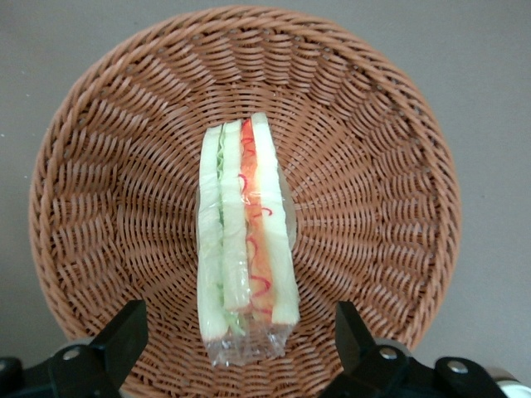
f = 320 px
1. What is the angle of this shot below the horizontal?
83 degrees
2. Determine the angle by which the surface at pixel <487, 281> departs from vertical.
90 degrees
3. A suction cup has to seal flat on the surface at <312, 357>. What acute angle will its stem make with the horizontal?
34 degrees
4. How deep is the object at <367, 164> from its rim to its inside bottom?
1.9 in
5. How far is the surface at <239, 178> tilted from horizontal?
43 degrees
